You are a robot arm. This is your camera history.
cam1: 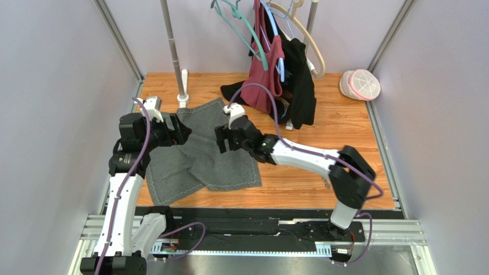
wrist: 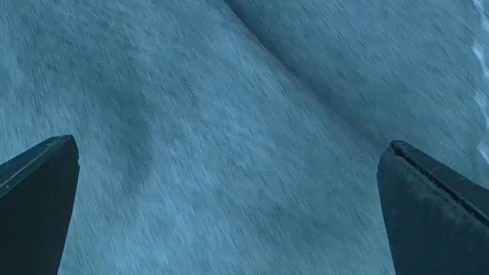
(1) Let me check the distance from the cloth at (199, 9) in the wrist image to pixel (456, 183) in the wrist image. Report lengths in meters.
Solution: 0.195 meters.
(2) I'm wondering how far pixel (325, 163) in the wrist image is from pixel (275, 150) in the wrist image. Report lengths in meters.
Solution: 0.023 meters.
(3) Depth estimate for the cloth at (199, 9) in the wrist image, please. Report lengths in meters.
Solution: 0.284 meters.
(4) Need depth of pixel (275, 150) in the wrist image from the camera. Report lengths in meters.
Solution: 0.275 meters.
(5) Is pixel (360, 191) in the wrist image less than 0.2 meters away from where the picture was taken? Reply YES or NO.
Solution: NO.
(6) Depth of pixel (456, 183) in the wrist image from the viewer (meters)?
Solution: 0.113 meters.
